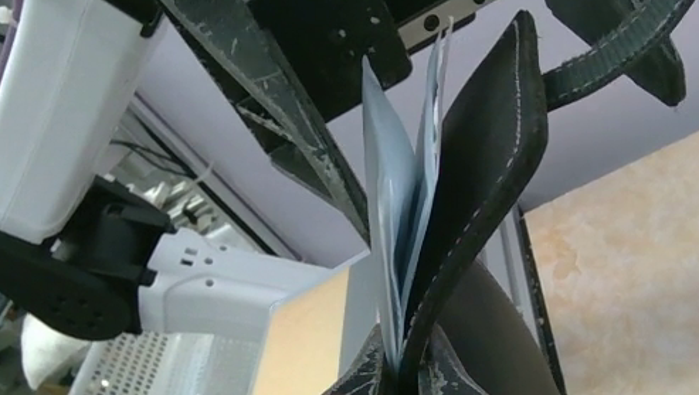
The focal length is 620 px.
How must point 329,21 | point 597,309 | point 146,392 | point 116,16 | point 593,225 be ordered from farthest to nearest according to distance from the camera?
point 146,392, point 593,225, point 597,309, point 116,16, point 329,21

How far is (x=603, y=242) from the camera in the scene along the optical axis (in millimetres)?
589

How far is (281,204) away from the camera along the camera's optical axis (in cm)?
78.3

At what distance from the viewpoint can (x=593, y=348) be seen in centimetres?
51.0

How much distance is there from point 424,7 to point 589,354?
0.404m

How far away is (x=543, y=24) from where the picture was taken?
2.064ft

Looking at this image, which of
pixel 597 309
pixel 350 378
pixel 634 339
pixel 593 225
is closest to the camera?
pixel 350 378

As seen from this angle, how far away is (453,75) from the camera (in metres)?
0.675

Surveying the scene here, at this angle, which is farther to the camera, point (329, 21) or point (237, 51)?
point (329, 21)

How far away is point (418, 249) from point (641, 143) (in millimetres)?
662

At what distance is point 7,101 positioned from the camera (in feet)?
1.099

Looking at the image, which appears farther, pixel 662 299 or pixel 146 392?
pixel 146 392

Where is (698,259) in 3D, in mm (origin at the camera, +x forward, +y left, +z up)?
(505, -309, -54)

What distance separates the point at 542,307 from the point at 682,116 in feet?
0.946

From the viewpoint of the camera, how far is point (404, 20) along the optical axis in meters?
0.212

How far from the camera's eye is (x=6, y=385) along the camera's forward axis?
3453 mm

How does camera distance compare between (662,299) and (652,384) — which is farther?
(662,299)

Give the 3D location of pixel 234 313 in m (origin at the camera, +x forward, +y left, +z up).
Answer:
(0.428, 0.077, -0.080)

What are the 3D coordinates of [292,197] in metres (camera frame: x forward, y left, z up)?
(0.775, 0.067, -0.001)

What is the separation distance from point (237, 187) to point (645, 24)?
0.678 metres

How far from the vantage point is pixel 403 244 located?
121mm

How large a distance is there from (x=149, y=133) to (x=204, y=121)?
0.200ft

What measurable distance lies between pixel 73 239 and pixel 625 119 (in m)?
0.568
